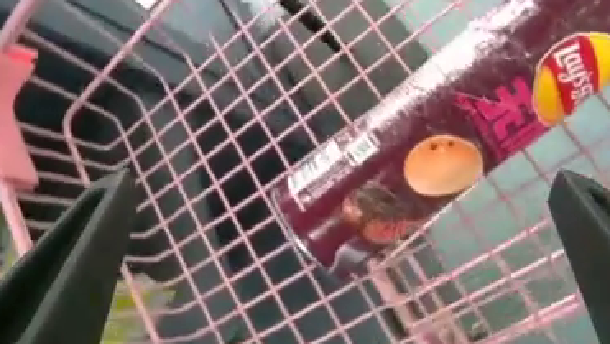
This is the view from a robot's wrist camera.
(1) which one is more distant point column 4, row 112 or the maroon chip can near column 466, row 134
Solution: point column 4, row 112
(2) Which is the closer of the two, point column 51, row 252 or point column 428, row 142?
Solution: point column 51, row 252
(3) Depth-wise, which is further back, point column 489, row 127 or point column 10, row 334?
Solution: point column 489, row 127
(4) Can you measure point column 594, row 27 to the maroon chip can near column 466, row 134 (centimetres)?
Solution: 7.7cm
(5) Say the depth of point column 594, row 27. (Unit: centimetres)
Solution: 26.5cm
